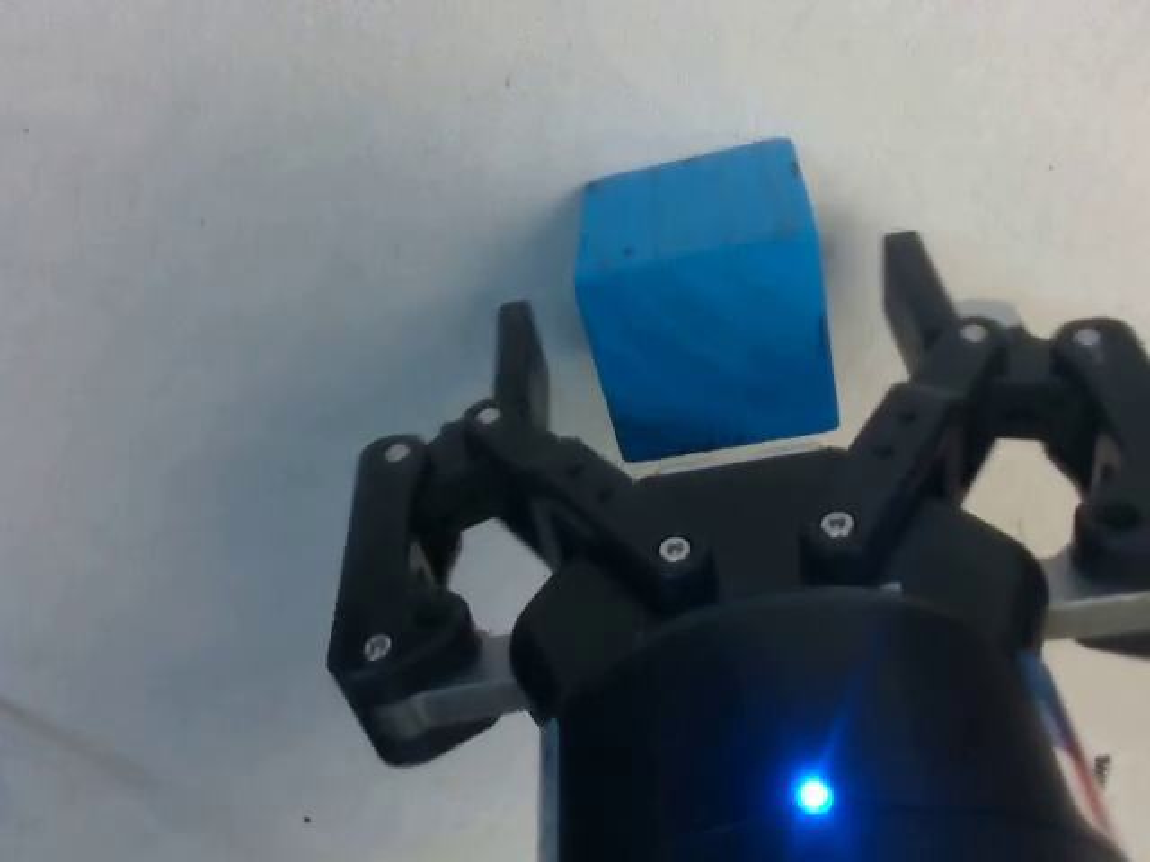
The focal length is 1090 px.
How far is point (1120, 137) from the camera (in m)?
0.25
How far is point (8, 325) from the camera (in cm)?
29.7
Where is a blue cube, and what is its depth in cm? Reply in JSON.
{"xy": [703, 315], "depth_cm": 22.1}
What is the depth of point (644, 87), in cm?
24.8
